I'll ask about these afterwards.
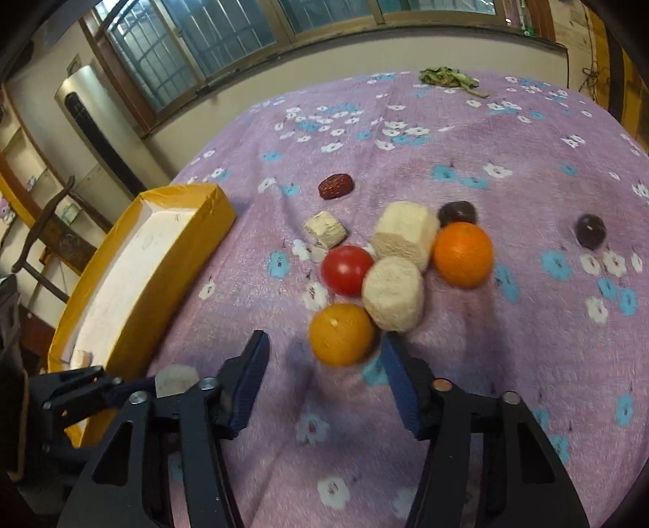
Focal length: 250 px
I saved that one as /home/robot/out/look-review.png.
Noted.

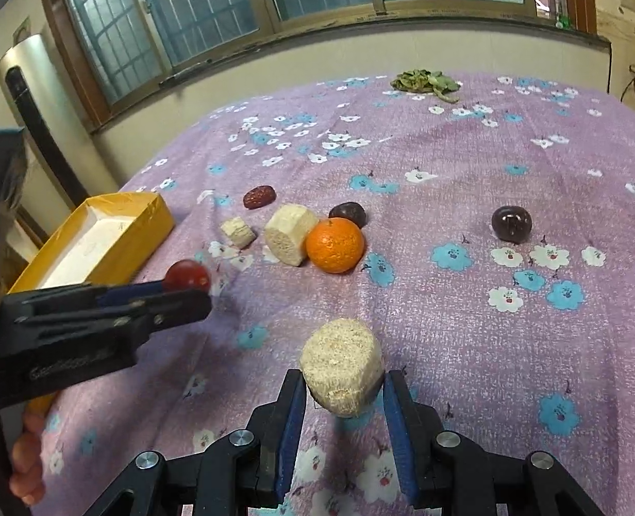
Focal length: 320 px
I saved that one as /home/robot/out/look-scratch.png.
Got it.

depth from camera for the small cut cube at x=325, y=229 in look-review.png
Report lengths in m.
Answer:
0.159 metres from the camera.
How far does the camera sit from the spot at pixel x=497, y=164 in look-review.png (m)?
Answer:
The spot at pixel x=497, y=164 in look-review.png sits about 0.166 metres away.
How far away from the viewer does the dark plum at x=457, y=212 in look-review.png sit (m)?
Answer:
Its depth is about 0.127 metres.
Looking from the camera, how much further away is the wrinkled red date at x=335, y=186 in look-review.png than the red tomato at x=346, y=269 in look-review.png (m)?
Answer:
Depth difference is 0.066 metres.
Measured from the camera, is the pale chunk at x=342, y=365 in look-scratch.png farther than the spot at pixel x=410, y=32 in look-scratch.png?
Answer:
nope
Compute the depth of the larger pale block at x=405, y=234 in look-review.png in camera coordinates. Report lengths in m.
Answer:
0.121 metres, roughly.
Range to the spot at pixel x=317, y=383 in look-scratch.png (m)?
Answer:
0.105 metres from the camera.
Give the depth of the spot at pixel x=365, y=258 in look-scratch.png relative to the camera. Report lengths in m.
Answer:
The camera is 0.202 metres from the spot at pixel x=365, y=258 in look-scratch.png.
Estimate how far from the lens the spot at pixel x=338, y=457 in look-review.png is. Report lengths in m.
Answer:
It's 0.096 metres away.
